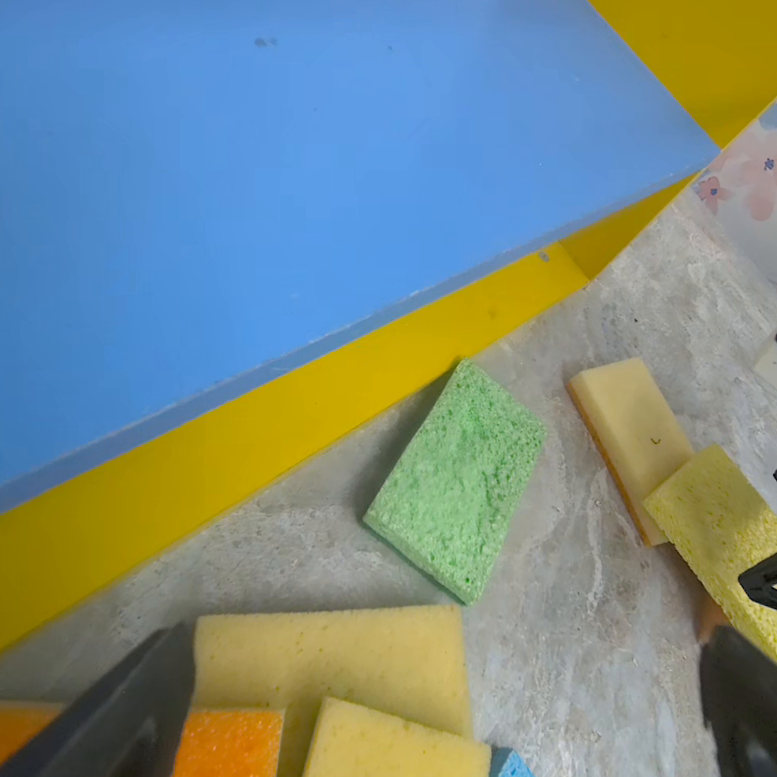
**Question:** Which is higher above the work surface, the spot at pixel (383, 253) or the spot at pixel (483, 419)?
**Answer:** The spot at pixel (383, 253).

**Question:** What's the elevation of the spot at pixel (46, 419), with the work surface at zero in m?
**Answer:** 0.145 metres.

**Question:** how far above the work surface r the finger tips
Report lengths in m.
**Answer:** 0.169 metres.

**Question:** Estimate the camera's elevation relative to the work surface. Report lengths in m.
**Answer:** 0.266 metres.

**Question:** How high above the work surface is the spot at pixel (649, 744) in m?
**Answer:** 0.000 metres.

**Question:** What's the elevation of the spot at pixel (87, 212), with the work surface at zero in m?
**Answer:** 0.144 metres.

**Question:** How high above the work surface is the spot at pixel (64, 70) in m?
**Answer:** 0.144 metres.

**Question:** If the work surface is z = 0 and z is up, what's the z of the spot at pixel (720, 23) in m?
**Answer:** 0.190 metres.

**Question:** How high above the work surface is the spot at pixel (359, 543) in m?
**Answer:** 0.000 metres.

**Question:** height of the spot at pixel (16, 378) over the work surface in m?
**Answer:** 0.144 metres.

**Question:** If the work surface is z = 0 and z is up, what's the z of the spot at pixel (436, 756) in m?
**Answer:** 0.041 metres.

